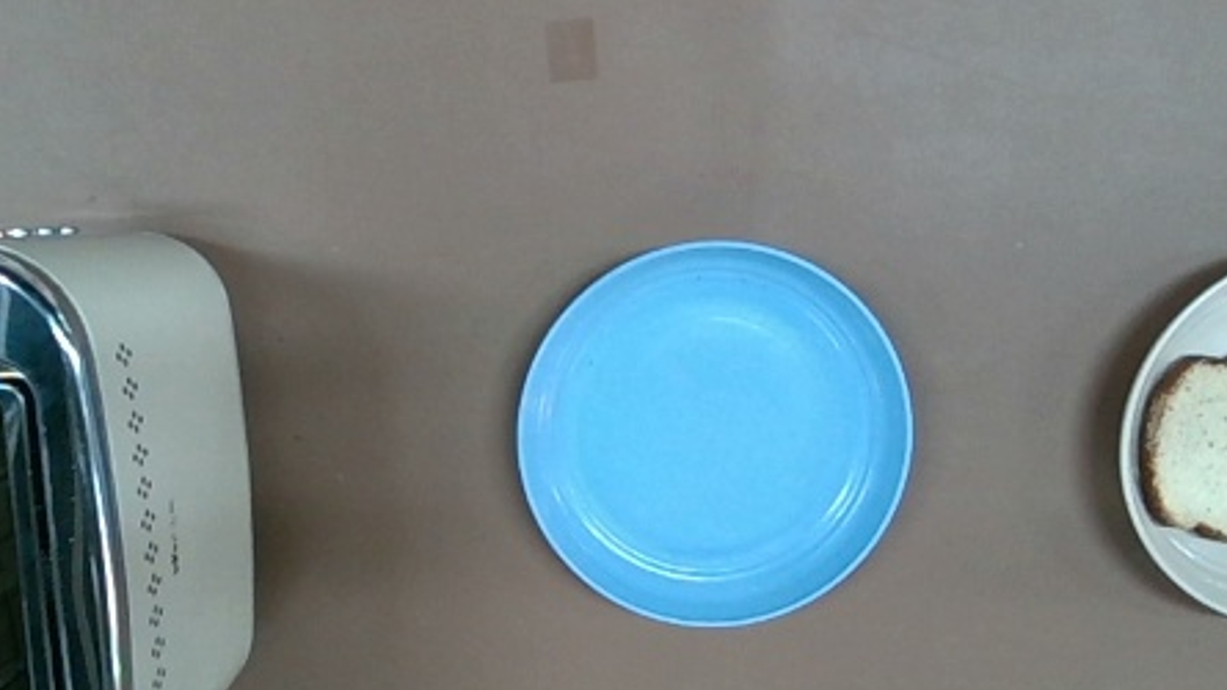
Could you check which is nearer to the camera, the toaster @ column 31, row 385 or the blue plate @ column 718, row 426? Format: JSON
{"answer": "toaster"}
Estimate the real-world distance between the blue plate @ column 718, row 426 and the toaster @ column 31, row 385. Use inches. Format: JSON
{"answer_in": 12.7}
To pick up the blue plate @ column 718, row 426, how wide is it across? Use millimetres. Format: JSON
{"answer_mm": 197}
